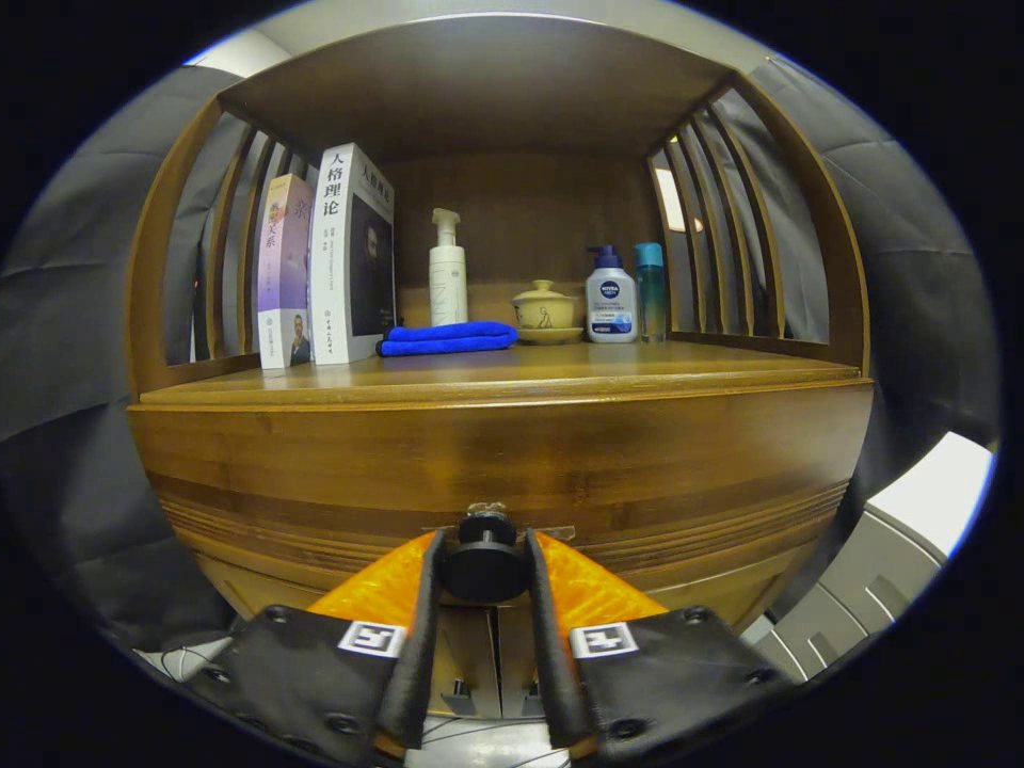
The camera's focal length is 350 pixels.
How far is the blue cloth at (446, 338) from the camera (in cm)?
34.7
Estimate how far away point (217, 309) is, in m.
0.249
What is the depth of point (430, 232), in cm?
45.8
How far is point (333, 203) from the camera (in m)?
0.254
